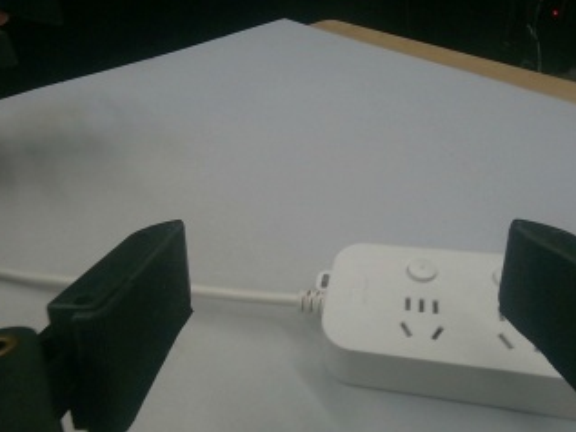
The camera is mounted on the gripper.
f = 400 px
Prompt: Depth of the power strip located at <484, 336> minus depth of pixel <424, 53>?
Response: -37.8cm.

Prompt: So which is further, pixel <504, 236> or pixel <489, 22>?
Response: Pixel <489, 22>.

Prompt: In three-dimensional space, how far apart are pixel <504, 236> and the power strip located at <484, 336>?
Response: 10.9cm.

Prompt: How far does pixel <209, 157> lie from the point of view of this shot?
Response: 36.4cm.

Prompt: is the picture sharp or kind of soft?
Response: it's kind of soft and grainy, with fine details a bit blurred.

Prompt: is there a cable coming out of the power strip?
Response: yes, a white cable runs out of its left end.

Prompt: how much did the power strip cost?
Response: i can't tell its price from a photo.

